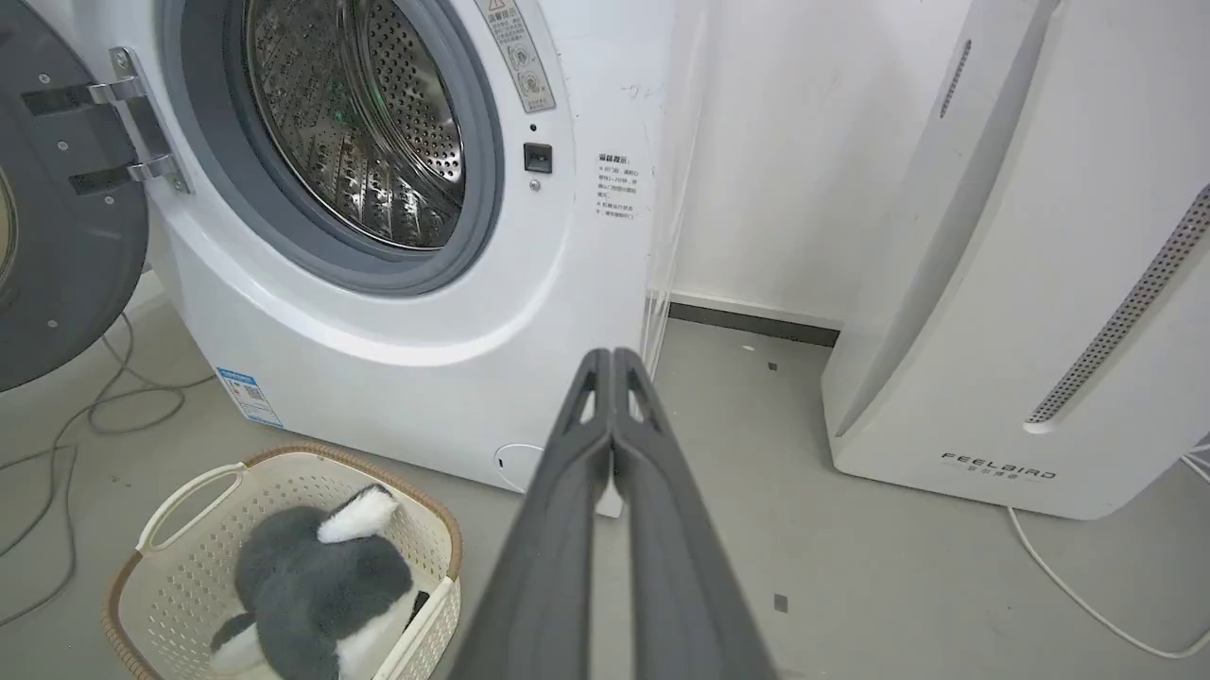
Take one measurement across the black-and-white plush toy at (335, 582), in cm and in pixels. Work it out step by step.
Actual size ≈ 19.1 cm
Edge pixels: (234, 582), (411, 582)
Size in the image = 411 - 234 = 177 px
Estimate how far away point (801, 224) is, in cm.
83.9
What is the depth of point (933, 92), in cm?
67.1
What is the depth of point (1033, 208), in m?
0.409
